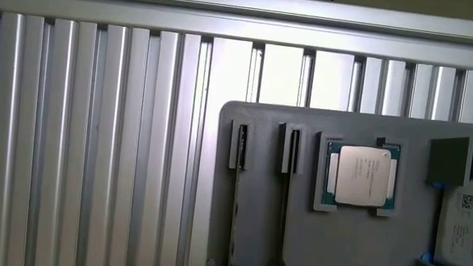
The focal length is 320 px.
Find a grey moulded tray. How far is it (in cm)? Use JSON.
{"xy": [352, 250], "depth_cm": 24.8}
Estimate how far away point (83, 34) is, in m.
0.245
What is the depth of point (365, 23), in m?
0.247
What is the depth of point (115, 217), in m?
0.253
